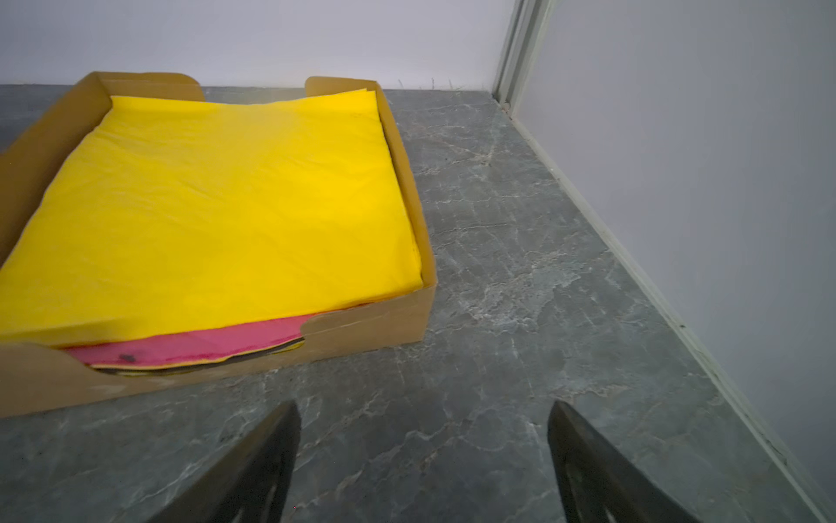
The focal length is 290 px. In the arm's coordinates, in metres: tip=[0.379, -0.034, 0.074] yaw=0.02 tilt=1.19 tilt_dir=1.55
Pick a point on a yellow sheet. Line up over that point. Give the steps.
Yellow sheet: pixel (216, 215)
Where the gripper would land: (407, 456)
Error right in the image ~ -0.118 m
Error up in the image ~ 0.107 m
Image right, in the arm's axes = (cos(yaw), sin(yaw)) = (cos(0.02), sin(0.02)) = (1.000, 0.020)
Image up, in the arm's axes = (-sin(yaw), cos(yaw)) = (-0.020, 1.000)
Move = error right * image right + error up * image up = -0.118 * (1.000, 0.020) + 0.107 * (-0.020, 1.000) = (-0.120, 0.105) m
New position = tip + move = (0.379, -0.034) + (-0.120, 0.105) = (0.259, 0.071) m
Length of the move = sqrt((-0.120)**2 + 0.105**2) = 0.159 m
Lined up before the move (within 0.02 m)? 0.159 >= 0.02, so no
